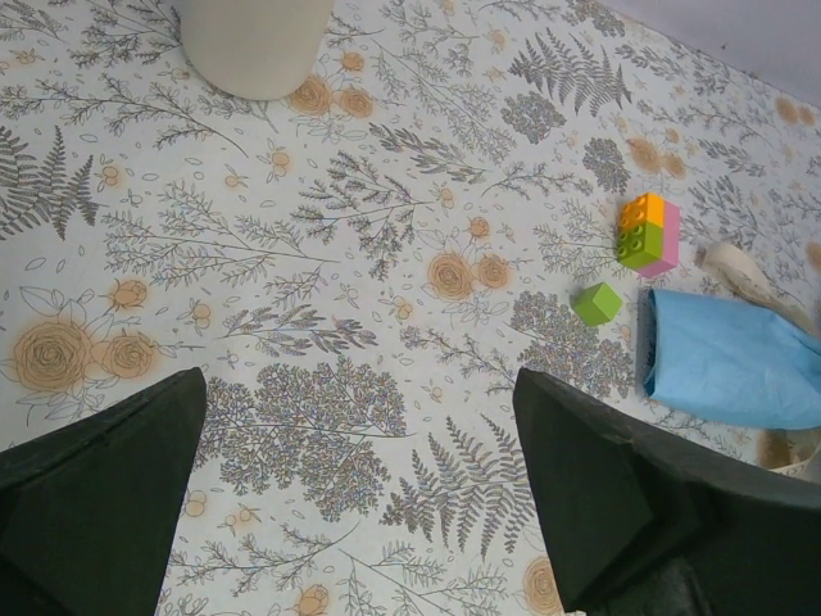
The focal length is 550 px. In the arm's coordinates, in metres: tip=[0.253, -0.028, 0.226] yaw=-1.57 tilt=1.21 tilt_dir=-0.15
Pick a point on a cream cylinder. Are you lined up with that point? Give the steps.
Cream cylinder: at (253, 39)
Going straight down, the gripper lands at: (235, 443)
Error right in the picture ≈ -0.018 m (measured parallel to the ground, though from here the point appears right of the landing spot)
Error up in the picture ≈ 0.245 m
Picture right, in the arm's axes = (cos(yaw), sin(yaw)) = (cos(-1.57), sin(-1.57)) = (0.001, -1.000)
Picture up, in the arm's axes = (-sin(yaw), cos(yaw)) = (1.000, 0.001)
Move = error right · picture right + error up · picture up = -0.018 · (0.001, -1.000) + 0.245 · (1.000, 0.001) = (0.245, 0.018) m
Target = tip + move = (0.253, -0.028) + (0.245, 0.018) = (0.498, -0.010) m
Distance to move = √(0.245² + 0.018²) = 0.246 m
Lined up (within 0.02 m)? 0.246 ≥ 0.02, so no
